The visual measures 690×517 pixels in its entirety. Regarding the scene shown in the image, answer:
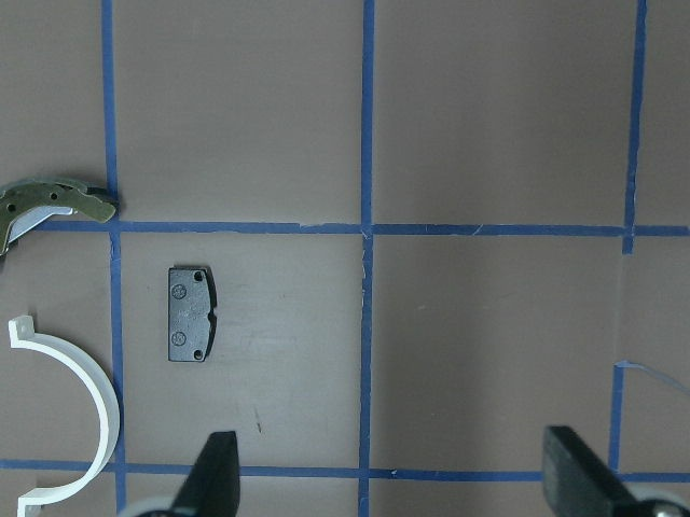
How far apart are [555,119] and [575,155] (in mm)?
38

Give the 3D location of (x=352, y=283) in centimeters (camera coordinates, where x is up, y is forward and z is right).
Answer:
(-2.2, 47.4, 0.4)

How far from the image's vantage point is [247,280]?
475mm

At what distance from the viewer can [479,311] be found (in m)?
0.473

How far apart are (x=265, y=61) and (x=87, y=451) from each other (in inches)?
16.36

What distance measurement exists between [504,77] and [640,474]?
1.321 ft

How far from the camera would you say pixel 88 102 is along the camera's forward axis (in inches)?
18.26

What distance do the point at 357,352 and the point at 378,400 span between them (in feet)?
0.168

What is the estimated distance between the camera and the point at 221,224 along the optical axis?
0.471 metres

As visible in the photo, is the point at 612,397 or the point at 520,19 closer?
the point at 520,19

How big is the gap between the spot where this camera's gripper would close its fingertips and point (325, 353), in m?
0.323

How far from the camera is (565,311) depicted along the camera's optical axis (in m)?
0.472

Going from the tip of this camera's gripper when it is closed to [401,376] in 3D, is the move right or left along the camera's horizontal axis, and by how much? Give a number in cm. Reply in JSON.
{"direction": "right", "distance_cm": 3.9}

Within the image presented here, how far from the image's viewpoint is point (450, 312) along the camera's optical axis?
474 millimetres

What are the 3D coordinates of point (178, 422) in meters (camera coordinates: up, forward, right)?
(-0.159, 0.490, -0.166)

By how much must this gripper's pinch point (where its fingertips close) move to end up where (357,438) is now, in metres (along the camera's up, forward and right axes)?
(-0.116, 0.327, -0.003)

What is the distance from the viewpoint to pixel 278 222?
0.470 meters

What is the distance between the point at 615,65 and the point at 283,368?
0.416 meters

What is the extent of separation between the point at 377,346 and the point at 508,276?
0.140m

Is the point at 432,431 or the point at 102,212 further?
the point at 432,431

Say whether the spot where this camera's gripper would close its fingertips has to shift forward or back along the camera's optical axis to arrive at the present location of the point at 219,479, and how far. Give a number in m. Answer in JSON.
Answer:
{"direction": "back", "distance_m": 0.036}

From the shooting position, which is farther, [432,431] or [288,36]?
[432,431]

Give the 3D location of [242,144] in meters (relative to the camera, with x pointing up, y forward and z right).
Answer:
(0.108, 0.464, -0.098)

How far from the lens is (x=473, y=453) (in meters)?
0.486

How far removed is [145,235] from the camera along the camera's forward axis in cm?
47.4
